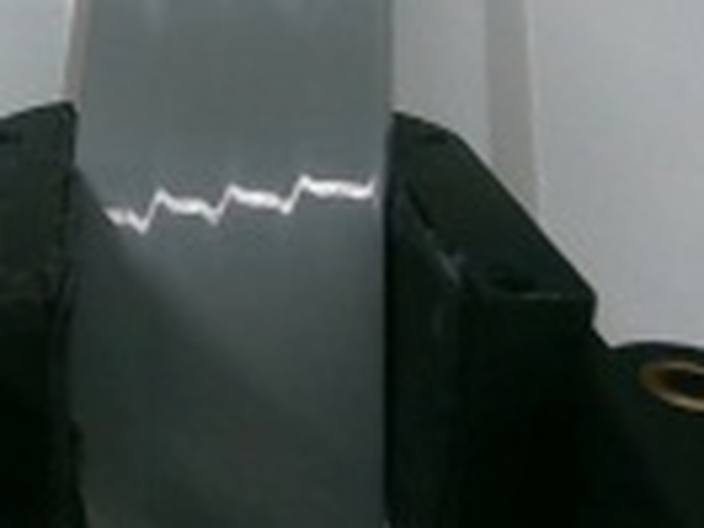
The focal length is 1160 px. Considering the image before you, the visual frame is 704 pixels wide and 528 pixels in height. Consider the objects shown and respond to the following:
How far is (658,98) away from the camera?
0.14 metres

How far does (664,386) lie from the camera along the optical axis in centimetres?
7.5

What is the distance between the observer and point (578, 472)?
77 mm

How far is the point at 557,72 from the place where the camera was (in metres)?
0.14

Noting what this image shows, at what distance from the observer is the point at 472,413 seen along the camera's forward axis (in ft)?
0.25

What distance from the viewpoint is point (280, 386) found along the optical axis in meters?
0.08

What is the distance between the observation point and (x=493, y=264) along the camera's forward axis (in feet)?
0.25

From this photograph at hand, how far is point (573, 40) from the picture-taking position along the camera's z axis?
143 millimetres

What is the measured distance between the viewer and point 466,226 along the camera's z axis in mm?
82
